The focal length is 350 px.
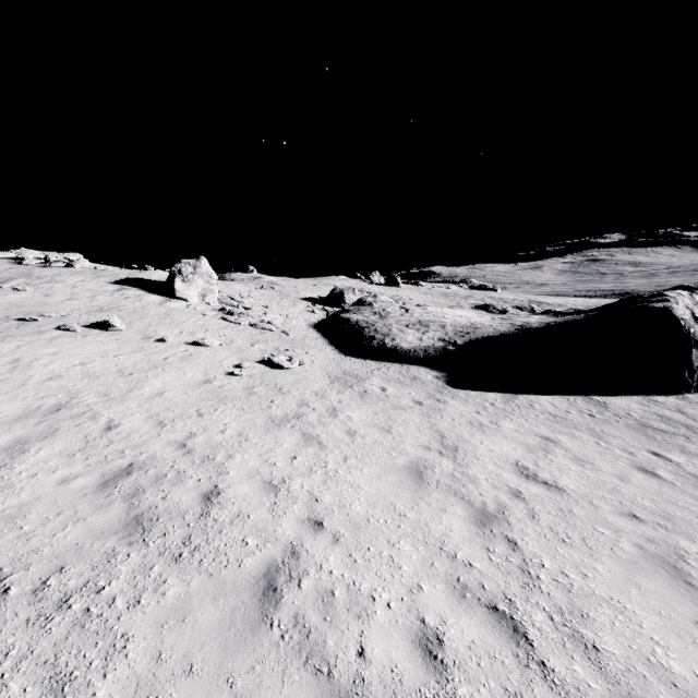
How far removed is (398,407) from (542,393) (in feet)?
26.9

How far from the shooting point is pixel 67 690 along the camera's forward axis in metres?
3.19

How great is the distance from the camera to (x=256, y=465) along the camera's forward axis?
7.33m

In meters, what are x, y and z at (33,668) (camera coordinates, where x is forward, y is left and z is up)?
(3.36, 3.04, -3.07)

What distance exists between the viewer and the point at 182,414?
960 centimetres

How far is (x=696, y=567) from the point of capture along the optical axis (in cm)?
528

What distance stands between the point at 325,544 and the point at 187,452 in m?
4.15

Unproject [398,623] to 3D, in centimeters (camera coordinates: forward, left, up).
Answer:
(405, -58, -318)

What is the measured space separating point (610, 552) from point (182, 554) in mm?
6462

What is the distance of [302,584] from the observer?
447 cm

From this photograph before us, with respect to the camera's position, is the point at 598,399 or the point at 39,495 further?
the point at 598,399

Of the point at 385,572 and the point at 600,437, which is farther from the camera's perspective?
the point at 600,437

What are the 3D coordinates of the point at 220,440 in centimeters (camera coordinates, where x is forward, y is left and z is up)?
(841, 309, -219)

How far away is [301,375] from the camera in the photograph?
48.1 ft

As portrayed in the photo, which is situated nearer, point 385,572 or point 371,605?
point 371,605

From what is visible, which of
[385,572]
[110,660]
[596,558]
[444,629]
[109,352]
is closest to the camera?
[110,660]

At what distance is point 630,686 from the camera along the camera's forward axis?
3.52m

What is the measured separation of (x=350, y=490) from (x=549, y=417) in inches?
366

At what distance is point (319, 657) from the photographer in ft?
11.8

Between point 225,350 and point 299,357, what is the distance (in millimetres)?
3456

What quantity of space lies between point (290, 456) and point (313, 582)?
350 cm

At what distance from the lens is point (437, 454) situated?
8.62 metres

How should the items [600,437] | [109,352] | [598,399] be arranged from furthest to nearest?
[598,399] → [109,352] → [600,437]
